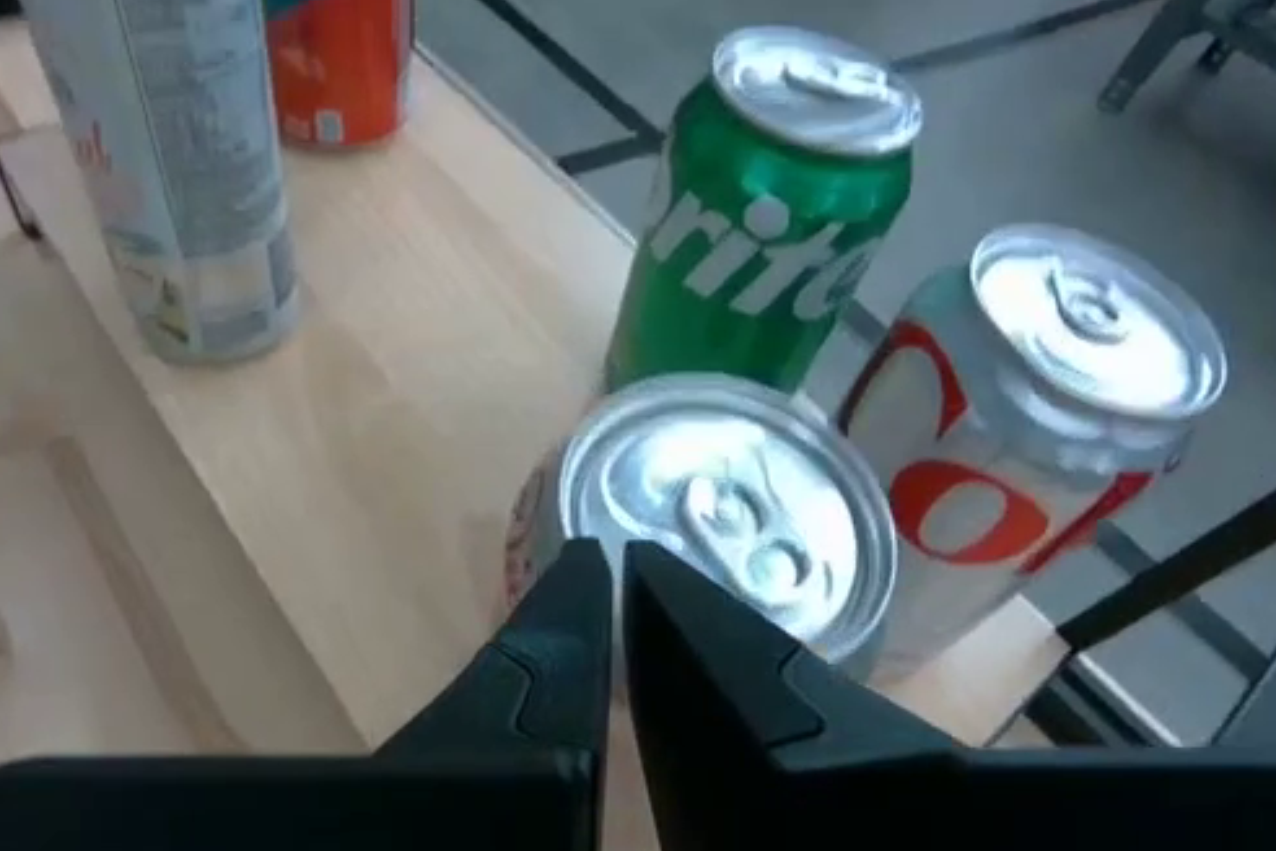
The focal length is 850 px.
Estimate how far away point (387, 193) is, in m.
0.357
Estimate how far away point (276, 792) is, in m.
0.034
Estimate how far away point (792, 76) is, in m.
0.209
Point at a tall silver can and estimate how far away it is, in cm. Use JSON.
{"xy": [146, 42], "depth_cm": 19.9}
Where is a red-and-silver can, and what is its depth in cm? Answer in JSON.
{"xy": [1043, 372], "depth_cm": 16.1}
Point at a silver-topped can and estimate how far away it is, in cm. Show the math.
Pixel: (704, 468)
Opposite edges: (532, 474), (894, 541)
Span in the image = √((894 - 532)² + (541 - 474)²) = 368 px
Physical span ≈ 5.7 cm
Depth = focal length · physical span / span in the image = 850 · 5.7 / 368 = 13.2 cm
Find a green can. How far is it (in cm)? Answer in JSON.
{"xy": [779, 195], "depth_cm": 20.5}
